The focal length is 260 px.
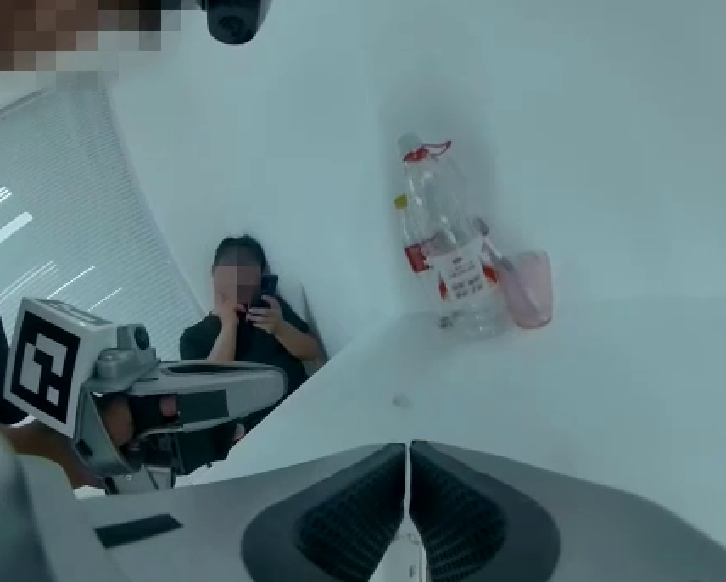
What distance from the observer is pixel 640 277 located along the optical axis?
7.99 inches

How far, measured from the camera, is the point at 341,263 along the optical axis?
63.4cm

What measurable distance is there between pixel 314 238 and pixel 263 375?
21.23 inches

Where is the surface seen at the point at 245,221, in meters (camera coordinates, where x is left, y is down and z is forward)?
(0.444, -0.262, 0.946)

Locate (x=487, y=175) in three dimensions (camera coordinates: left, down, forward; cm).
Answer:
(-16.7, -16.5, 31.7)

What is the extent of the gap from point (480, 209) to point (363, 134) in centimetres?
26.3

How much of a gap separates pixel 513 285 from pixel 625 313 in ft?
0.536

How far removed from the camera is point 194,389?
0.467ft

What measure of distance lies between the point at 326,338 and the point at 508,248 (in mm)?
647

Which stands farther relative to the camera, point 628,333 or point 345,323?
point 345,323

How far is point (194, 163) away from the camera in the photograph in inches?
42.80

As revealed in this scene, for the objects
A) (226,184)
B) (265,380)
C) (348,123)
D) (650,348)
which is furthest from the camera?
(226,184)

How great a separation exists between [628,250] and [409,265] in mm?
354

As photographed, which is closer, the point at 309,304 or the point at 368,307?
the point at 368,307

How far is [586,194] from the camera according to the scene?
23.0 cm

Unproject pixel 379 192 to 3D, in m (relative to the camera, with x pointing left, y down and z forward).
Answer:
(-0.026, -0.185, 0.472)

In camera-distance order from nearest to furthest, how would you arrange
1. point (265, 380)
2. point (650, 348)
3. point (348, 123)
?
point (265, 380), point (650, 348), point (348, 123)

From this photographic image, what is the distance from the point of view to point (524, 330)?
0.353 meters

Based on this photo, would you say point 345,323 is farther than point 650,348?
Yes

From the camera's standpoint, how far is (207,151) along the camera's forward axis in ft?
3.187

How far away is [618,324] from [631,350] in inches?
1.73

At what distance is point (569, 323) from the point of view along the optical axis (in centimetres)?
29.1

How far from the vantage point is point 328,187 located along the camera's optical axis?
1.857 ft
